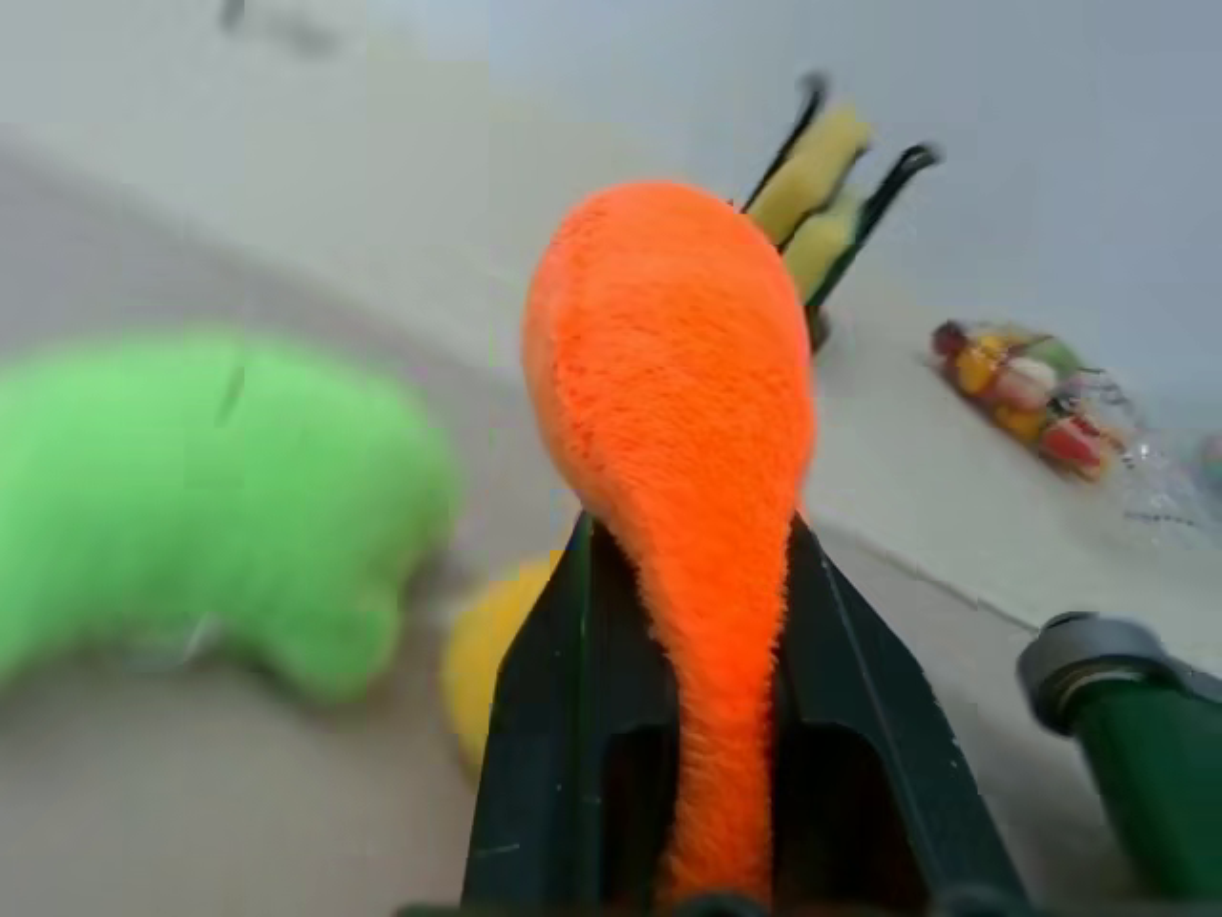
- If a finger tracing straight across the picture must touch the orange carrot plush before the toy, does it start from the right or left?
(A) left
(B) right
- A
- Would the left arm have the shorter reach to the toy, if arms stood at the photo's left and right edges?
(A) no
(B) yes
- A
